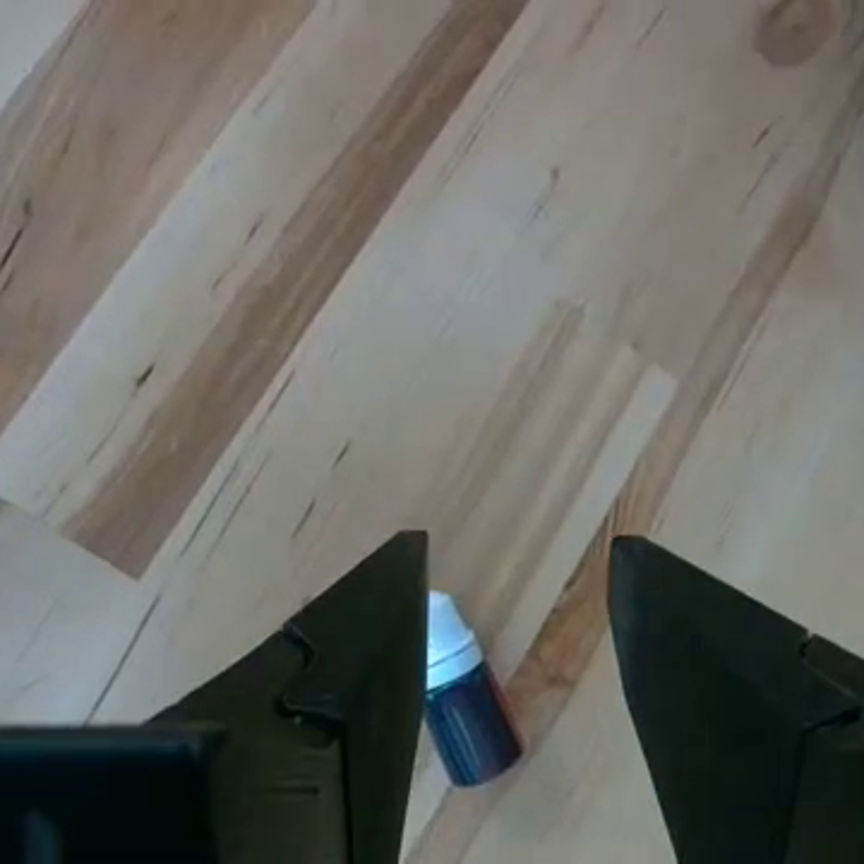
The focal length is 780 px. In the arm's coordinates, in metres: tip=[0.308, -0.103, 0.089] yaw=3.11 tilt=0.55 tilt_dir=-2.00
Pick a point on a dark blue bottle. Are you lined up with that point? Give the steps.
Dark blue bottle: at (462, 697)
Going straight down, the gripper lands at: (426, 569)
Offset right in the picture ≈ 0.006 m
Offset up in the picture ≈ -0.029 m
Picture right, in the arm's axes = (cos(yaw), sin(yaw)) = (cos(3.11), sin(3.11)) = (-1.000, 0.032)
Picture up, in the arm's axes = (-sin(yaw), cos(yaw)) = (-0.032, -1.000)
Move = offset right · picture right + offset up · picture up = 0.006 · (-1.000, 0.032) + (-0.029) · (-0.032, -1.000) = (-0.005, 0.029) m
New position = tip + move = (0.308, -0.103) + (-0.005, 0.029) = (0.303, -0.074) m
Length of the move = √((-0.005)² + 0.029²) = 0.029 m
Lined up (within 0.02 m)? 0.029 ≥ 0.02, so no
